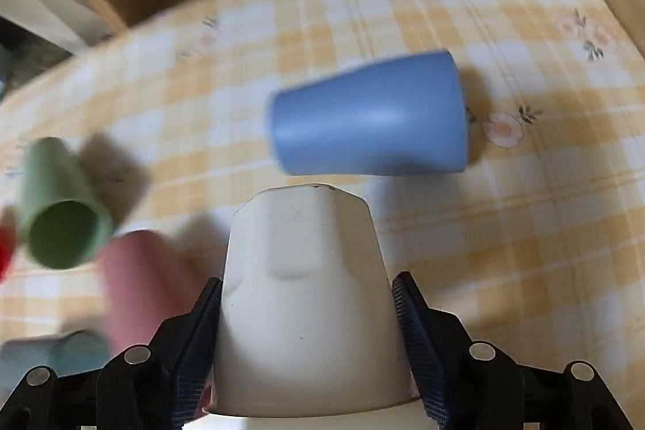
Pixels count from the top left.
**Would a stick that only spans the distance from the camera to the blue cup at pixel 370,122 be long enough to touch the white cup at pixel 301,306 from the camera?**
Yes.

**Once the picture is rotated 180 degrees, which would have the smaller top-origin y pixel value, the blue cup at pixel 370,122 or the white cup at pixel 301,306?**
The white cup.

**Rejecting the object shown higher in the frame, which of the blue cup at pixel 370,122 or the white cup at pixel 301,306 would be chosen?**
The white cup.

